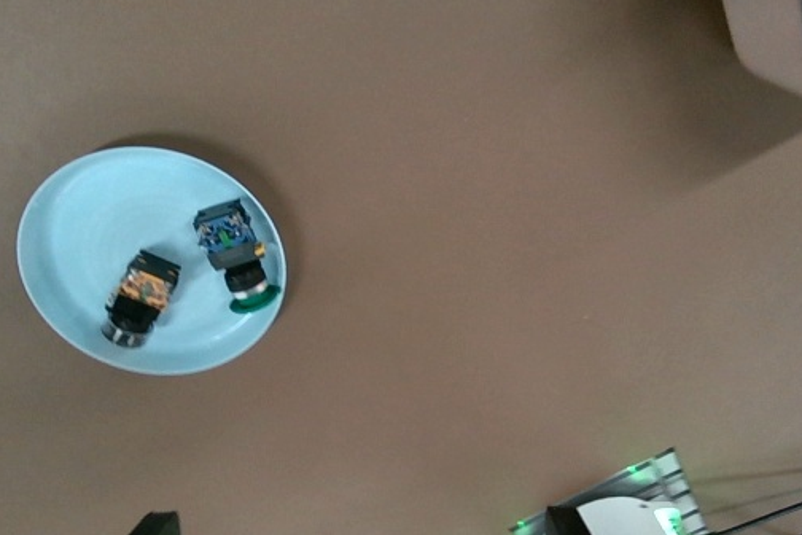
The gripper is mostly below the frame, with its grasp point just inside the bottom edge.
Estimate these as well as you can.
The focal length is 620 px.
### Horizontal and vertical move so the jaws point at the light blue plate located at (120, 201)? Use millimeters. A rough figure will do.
Jog 195mm left and 99mm up.

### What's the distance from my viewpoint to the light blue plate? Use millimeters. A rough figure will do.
That's 439mm.

